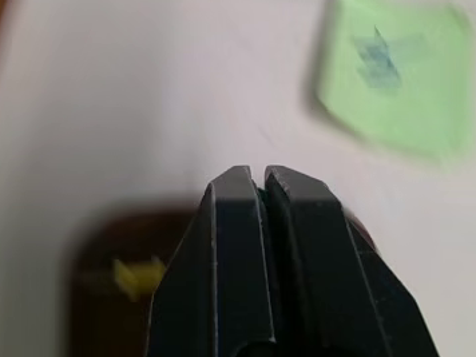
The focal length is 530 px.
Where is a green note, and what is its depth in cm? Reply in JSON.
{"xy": [413, 104], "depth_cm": 20.2}
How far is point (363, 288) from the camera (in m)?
0.062
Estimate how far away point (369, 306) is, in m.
0.061
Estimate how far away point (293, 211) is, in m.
0.071
